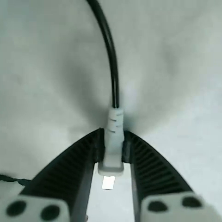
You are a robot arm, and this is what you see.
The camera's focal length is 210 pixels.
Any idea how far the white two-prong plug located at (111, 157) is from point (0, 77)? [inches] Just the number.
2.9
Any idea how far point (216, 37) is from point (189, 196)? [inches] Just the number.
2.3
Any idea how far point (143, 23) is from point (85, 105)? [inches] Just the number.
2.0
